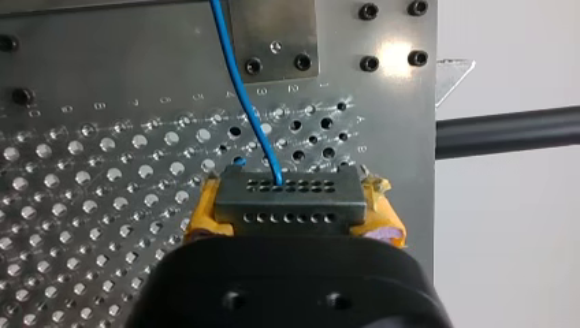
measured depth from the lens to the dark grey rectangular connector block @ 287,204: 0.118 m
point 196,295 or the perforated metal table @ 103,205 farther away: the perforated metal table @ 103,205
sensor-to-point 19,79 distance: 0.247 m
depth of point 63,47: 0.244 m
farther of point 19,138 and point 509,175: point 509,175
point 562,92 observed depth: 0.312 m
